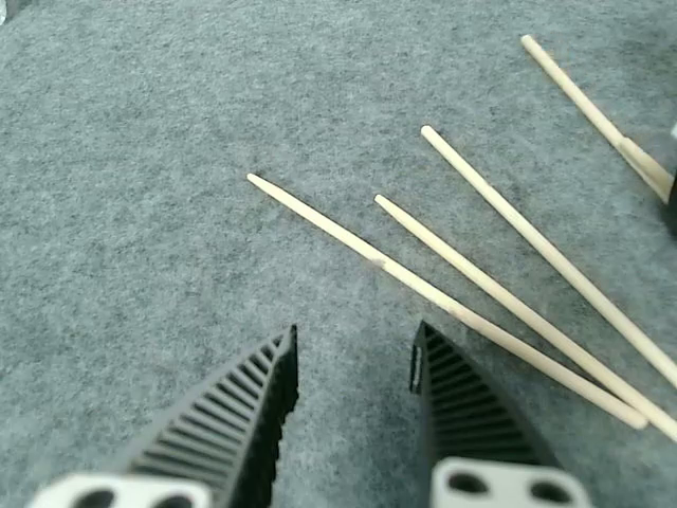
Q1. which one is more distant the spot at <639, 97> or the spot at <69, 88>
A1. The spot at <69, 88>

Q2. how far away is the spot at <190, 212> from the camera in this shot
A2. Approx. 0.238 meters

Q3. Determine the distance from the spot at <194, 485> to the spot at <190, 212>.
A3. Approx. 0.180 meters

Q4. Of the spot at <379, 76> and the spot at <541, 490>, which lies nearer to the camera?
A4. The spot at <541, 490>

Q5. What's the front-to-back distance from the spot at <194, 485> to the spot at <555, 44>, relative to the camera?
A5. Approx. 0.190 meters

